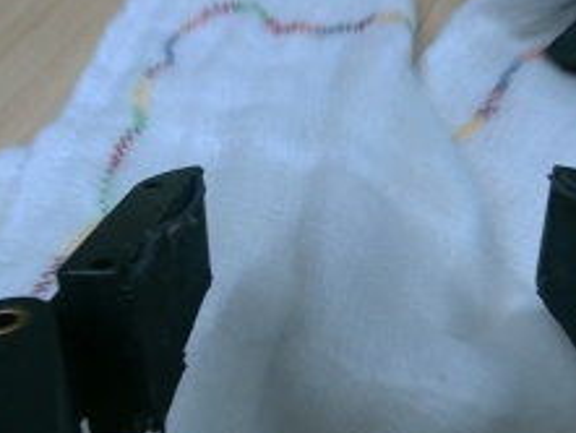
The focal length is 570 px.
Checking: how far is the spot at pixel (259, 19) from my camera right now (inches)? 7.5 inches
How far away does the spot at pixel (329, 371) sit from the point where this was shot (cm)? 9.8 centimeters
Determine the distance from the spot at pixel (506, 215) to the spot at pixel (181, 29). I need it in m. 0.124 meters
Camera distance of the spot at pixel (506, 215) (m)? 0.123 meters
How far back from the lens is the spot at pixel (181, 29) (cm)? 19.1 centimeters
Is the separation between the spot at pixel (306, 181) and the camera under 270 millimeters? Yes
